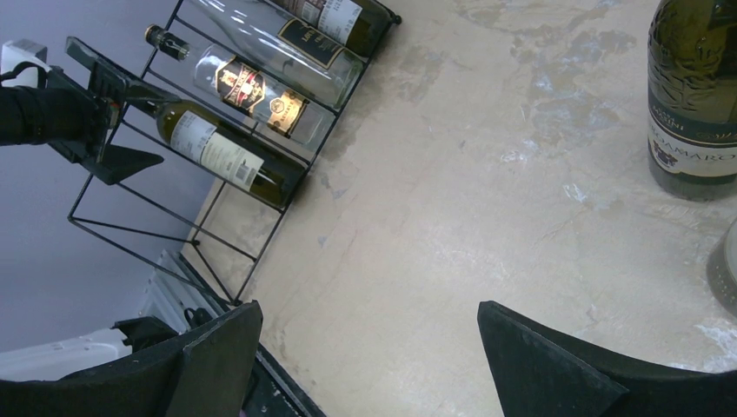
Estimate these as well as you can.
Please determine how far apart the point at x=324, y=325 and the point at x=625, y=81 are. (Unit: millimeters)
Close to 439mm.
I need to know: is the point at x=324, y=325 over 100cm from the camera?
nope
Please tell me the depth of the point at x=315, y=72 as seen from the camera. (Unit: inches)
Roughly 20.1in from the viewpoint.
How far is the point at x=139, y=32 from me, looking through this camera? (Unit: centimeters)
It's roughly 61.2cm from the lens.
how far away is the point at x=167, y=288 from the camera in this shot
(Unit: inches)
28.9in, roughly.
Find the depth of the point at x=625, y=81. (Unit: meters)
It's about 0.365m away.
